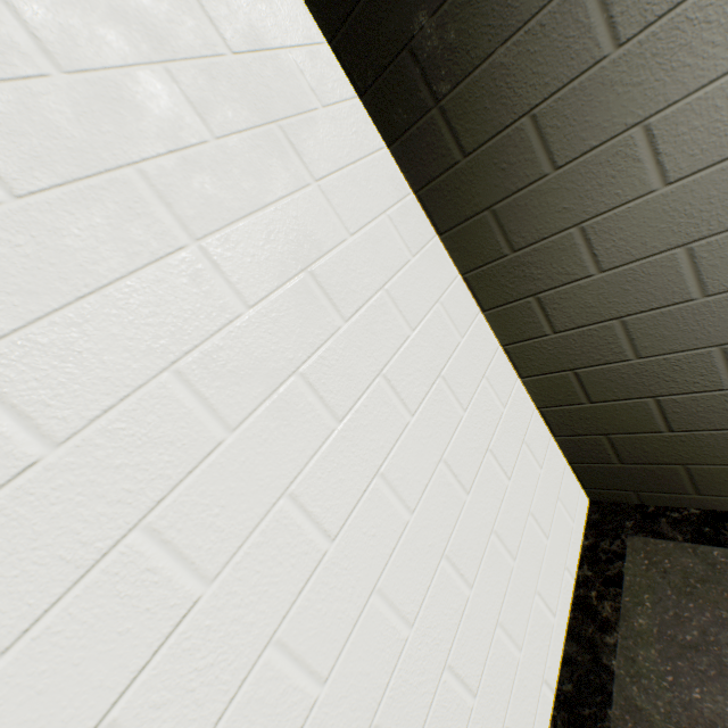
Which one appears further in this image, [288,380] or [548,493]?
[548,493]

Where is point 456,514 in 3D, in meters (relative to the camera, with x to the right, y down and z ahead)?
(0.28, 0.45, 1.09)

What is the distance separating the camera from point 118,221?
647 mm

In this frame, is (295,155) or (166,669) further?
(295,155)

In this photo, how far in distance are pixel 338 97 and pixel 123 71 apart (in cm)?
60

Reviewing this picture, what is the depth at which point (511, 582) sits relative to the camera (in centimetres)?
120

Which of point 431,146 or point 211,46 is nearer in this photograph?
point 211,46

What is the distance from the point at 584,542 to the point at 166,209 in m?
1.92

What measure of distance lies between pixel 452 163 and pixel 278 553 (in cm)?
117

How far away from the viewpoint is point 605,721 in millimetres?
1115

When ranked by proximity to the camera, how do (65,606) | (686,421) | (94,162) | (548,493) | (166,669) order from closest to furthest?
(65,606), (166,669), (94,162), (686,421), (548,493)

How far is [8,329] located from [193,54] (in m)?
0.71

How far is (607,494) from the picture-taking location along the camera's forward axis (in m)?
1.63

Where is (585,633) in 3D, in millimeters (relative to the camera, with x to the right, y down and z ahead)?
(803, 976, 1320)

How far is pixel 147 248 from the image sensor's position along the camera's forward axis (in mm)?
669

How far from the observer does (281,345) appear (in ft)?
2.67

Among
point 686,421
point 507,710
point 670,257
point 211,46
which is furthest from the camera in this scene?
point 686,421

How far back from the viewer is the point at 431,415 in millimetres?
1100

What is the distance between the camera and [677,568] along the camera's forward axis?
1316 mm

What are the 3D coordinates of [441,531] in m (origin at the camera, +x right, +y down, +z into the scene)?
(0.22, 0.48, 1.03)

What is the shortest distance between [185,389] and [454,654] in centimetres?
98

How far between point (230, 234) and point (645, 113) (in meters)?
1.00

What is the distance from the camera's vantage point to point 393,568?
0.90 m
